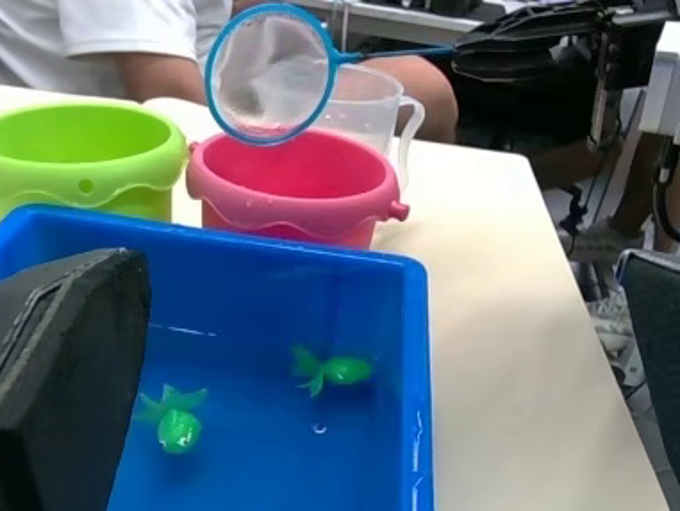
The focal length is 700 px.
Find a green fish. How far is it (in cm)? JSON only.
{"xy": [343, 370], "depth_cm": 33.3}
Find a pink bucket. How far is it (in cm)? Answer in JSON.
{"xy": [327, 174], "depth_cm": 41.5}
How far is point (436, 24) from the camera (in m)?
1.210
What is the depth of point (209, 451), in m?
0.294
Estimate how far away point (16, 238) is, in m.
0.318
